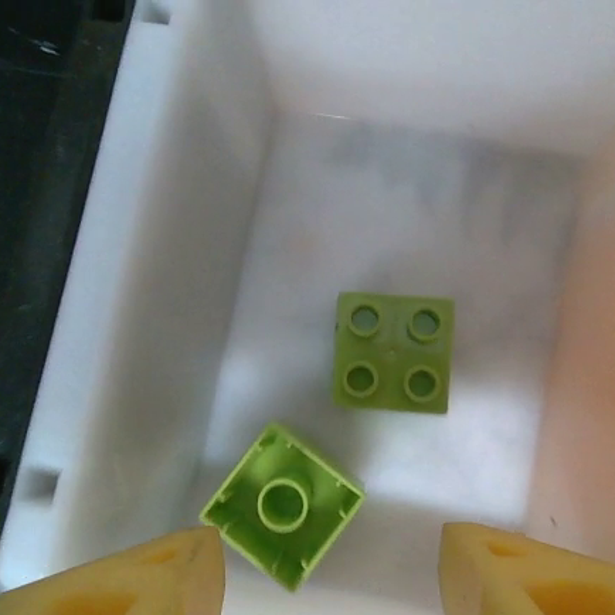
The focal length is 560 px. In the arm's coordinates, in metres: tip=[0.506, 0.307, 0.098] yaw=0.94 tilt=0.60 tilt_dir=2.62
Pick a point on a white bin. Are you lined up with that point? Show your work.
White bin: at (241, 206)
Going straight down, the gripper lands at: (345, 509)
Offset right in the image ~ -0.028 m
Offset up in the image ~ 0.085 m
Image right, in the arm's axes = (cos(yaw), sin(yaw)) = (cos(0.94), sin(0.94)) = (0.590, 0.808)
Image up, in the arm's axes = (-sin(yaw), cos(yaw)) = (-0.808, 0.590)
Move = offset right * image right + offset up * image up = -0.028 * (0.590, 0.808) + 0.085 * (-0.808, 0.590) = (-0.085, 0.028) m
Goal = tip + move = (0.506, 0.307) + (-0.085, 0.028) = (0.421, 0.335) m
Length of the move = sqrt((-0.085)**2 + 0.028**2) = 0.089 m
Lined up (within 0.02 m)? 0.089 >= 0.02, so no
